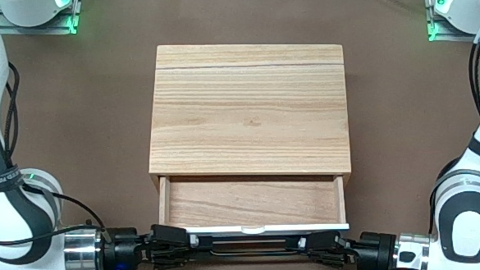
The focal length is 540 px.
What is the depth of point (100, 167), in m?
1.152
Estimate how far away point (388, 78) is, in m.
1.224
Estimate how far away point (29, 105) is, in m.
1.203
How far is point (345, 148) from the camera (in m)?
0.932
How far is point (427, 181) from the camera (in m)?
1.139
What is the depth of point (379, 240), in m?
0.867
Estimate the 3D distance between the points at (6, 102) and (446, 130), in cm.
98.2
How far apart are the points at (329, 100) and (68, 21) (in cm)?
70.9
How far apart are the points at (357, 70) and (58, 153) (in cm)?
69.4
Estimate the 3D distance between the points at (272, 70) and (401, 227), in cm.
42.1
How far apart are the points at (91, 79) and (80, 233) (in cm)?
51.5
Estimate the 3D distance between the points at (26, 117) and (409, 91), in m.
0.863
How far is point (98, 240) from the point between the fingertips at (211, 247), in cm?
18.9
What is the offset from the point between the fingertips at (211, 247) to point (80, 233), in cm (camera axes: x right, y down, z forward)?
-20.4, -2.6, -6.8
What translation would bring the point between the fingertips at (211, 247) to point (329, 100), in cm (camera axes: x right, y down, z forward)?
20.9, -26.1, 3.6
